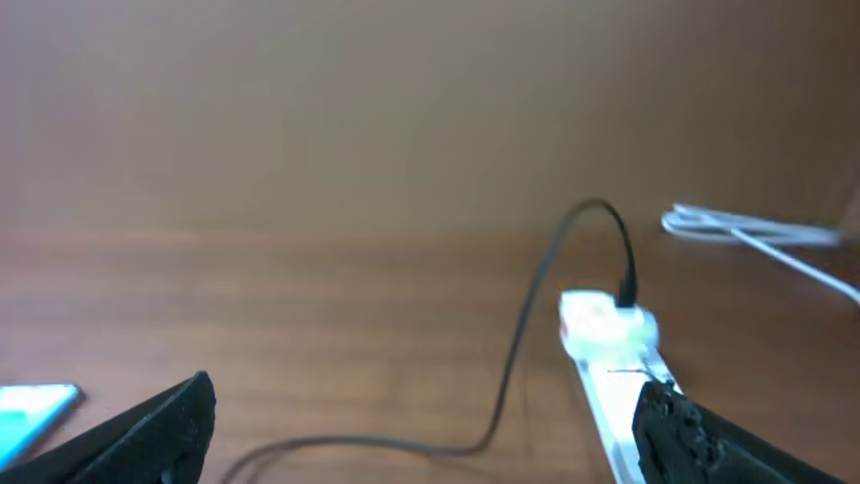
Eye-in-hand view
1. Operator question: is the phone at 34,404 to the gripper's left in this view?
Yes.
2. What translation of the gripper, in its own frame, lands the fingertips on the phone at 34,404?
Left by 30.3 centimetres, down by 18.1 centimetres, forward by 17.7 centimetres.
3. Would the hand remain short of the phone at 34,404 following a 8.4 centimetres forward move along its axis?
Yes.
